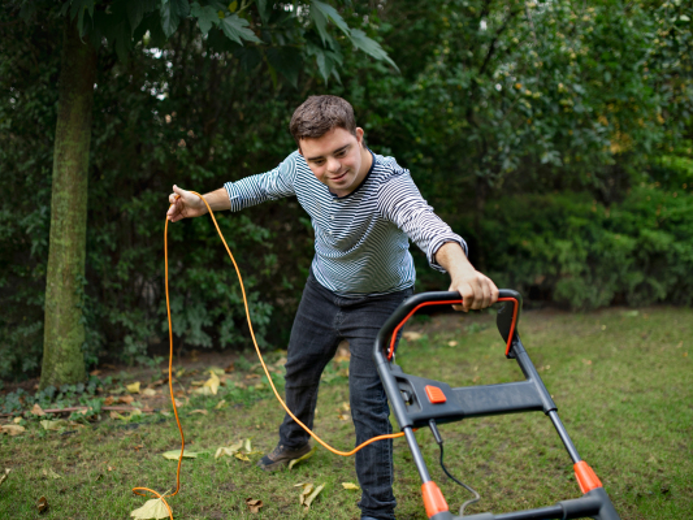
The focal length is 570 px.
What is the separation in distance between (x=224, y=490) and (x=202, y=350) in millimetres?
2823

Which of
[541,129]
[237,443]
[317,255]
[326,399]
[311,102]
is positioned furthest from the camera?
[541,129]

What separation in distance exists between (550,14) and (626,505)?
386 centimetres

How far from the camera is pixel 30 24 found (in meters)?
4.02

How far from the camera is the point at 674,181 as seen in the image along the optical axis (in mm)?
6895

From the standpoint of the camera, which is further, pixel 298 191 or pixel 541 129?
pixel 541 129

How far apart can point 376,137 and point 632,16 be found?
256cm

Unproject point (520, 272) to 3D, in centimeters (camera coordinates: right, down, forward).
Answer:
(205, 14, 675)

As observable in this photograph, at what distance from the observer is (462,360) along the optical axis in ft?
17.1

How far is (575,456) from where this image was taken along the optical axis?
1.74 m

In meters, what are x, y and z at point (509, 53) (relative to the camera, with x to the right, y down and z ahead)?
(1.48, -1.88, 5.24)

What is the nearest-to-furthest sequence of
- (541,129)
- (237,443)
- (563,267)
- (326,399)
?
1. (237,443)
2. (326,399)
3. (541,129)
4. (563,267)

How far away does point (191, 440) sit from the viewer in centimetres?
345

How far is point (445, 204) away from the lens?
690 centimetres

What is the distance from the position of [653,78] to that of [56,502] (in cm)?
580

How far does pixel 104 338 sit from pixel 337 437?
2.37 meters

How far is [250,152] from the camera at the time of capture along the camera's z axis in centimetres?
502

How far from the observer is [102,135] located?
4.35 m

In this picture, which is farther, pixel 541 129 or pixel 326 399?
pixel 541 129

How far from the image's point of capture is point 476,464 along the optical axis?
320cm

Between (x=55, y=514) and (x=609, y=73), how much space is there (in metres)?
5.22

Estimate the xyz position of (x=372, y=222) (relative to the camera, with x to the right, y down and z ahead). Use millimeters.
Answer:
(106, -153, 2347)

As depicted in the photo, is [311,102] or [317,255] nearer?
[311,102]
